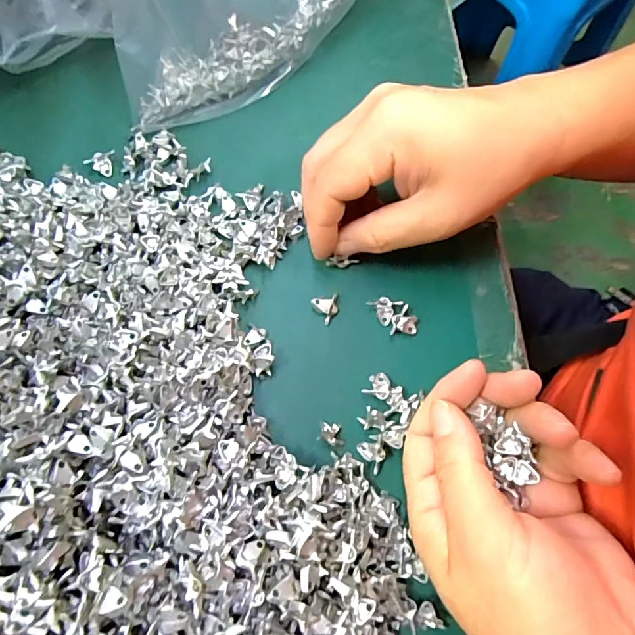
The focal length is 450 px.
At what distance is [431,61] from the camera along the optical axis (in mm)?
309

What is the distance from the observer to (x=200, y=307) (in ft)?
0.76

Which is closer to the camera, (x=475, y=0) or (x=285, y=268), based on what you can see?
(x=285, y=268)

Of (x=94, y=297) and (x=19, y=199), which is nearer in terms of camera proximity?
(x=94, y=297)

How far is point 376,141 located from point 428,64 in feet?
0.54

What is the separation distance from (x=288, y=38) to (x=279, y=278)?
0.16 m

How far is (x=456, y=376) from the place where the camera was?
0.19 m

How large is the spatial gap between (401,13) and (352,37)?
43mm

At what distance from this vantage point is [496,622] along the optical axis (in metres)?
0.14

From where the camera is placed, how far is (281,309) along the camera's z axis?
9.58 inches

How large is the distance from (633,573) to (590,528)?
1.9 cm

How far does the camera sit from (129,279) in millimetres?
236

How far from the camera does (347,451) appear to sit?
0.713 feet

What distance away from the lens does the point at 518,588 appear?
0.14m

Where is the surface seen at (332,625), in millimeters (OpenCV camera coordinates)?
(6, 117, 173)

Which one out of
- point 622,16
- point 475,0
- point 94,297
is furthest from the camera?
point 475,0

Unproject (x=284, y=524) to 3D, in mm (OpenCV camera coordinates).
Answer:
(-13, 86, 188)

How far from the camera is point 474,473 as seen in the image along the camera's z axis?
16.4 cm

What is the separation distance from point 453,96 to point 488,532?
17.3cm

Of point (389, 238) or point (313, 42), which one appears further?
point (313, 42)

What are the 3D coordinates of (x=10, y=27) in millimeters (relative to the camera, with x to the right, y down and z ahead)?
(-193, -182, 286)

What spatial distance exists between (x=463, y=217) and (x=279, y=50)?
17.2 cm

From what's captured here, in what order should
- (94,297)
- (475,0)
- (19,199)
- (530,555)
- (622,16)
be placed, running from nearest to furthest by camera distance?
(530,555)
(94,297)
(19,199)
(622,16)
(475,0)
